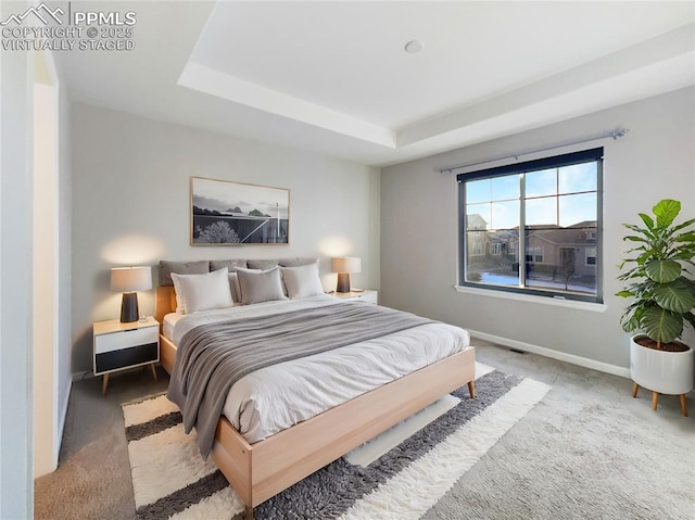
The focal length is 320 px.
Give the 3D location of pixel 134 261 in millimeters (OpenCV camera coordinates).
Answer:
(-2128, 11, 3221)

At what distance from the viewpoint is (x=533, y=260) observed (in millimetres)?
3773

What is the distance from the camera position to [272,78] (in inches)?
113

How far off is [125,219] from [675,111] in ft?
16.5

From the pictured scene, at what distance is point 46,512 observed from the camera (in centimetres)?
152

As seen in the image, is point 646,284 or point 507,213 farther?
point 507,213

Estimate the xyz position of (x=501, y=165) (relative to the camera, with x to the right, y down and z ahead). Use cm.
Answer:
(184, -113, 388)

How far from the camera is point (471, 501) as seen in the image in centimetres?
163

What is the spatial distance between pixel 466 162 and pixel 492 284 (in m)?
1.62

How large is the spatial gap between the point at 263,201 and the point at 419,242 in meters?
2.32

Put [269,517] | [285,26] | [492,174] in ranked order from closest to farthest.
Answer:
[269,517]
[285,26]
[492,174]

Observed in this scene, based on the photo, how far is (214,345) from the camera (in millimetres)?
2055

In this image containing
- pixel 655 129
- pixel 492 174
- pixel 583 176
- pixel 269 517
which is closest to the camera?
pixel 269 517

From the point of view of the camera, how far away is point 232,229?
3.81m

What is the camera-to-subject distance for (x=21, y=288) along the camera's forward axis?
3.47ft

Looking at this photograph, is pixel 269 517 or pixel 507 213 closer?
pixel 269 517

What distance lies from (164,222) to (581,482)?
3.92 metres

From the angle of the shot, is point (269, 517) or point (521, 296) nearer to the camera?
point (269, 517)

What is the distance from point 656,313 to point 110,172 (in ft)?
15.7

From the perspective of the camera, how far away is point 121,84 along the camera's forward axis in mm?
2570

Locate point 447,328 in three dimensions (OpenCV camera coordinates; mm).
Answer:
(802, 546, 2578)

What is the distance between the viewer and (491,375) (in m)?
3.05

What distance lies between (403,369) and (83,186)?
320 centimetres
